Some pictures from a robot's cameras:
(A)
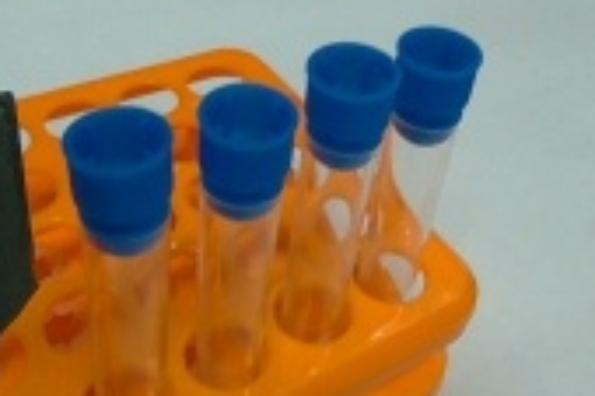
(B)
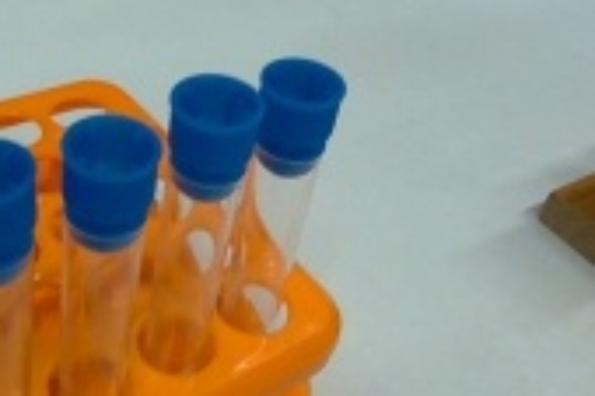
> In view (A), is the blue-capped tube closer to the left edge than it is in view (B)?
no
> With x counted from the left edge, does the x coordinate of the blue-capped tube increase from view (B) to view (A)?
yes
